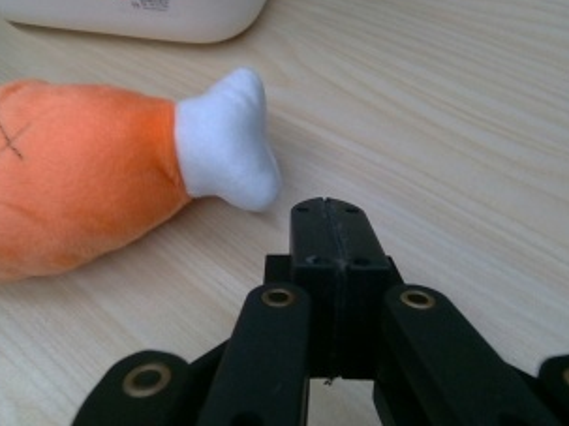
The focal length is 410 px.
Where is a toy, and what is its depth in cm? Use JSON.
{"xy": [27, 188], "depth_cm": 12.5}
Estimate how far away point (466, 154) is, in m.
0.180
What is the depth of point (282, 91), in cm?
20.3
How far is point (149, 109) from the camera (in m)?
0.138
